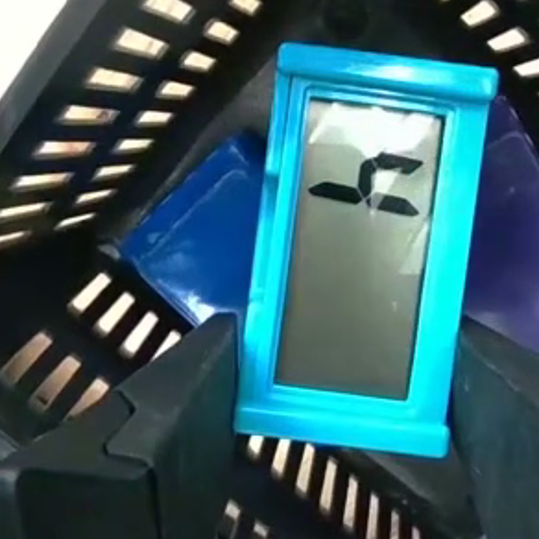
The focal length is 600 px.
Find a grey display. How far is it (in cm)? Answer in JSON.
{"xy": [370, 159], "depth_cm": 9.4}
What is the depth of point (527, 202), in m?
0.108
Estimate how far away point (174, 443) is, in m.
0.064
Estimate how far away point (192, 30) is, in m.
0.098
